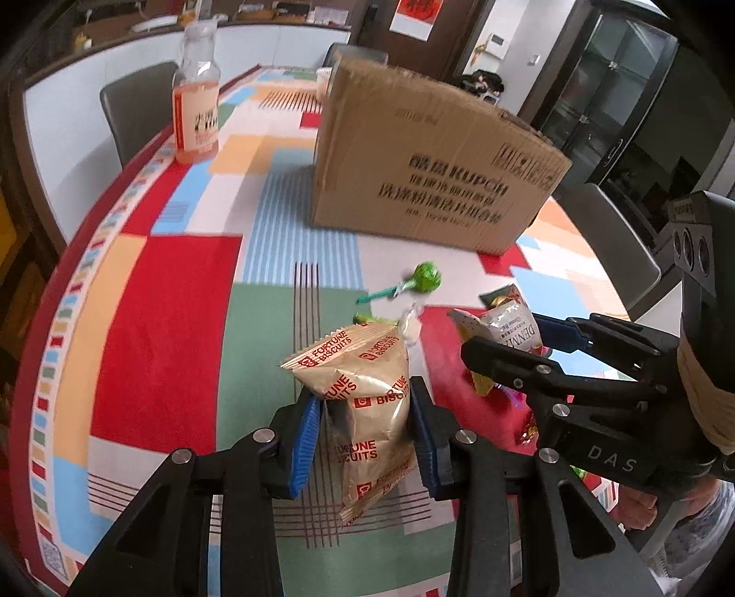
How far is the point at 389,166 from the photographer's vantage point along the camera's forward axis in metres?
0.206

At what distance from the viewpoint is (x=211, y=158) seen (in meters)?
0.297

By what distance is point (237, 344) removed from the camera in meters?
0.181

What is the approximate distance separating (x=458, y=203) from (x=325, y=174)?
0.411ft

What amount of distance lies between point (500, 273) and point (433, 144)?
177 mm

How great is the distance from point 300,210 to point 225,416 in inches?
8.20

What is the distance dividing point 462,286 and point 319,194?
16.2 centimetres

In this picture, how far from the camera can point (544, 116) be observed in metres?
1.315

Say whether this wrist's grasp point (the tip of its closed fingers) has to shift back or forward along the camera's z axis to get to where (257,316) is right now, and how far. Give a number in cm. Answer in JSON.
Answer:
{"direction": "forward", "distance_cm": 6.6}

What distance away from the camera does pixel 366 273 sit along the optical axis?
24.6 centimetres

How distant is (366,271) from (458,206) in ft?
0.357

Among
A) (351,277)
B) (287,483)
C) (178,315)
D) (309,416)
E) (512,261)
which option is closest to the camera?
(287,483)

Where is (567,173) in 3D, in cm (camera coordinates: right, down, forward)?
(127.4, -87.0, 126.5)

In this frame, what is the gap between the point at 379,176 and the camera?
214 millimetres

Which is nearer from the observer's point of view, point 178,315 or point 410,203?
point 178,315

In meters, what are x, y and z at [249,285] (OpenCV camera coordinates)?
(-0.090, -0.021, 0.209)

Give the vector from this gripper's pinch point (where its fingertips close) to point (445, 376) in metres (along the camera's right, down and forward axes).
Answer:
(0.063, 0.015, 0.078)

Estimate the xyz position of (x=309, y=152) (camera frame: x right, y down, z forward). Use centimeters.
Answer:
(-7.8, -22.8, 35.1)

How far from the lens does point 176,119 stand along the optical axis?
227 mm

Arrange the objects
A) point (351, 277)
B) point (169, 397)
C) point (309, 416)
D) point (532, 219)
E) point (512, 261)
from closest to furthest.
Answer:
1. point (309, 416)
2. point (169, 397)
3. point (351, 277)
4. point (532, 219)
5. point (512, 261)

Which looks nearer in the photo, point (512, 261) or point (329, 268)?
point (329, 268)

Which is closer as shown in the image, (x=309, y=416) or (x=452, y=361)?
(x=309, y=416)

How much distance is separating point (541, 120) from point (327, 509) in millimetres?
2288

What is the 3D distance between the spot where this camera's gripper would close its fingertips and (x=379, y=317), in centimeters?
10.0

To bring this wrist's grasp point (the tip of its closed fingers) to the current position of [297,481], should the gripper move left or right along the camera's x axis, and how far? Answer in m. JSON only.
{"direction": "left", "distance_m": 0.019}

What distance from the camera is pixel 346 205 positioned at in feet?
0.778

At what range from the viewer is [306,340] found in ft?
0.646
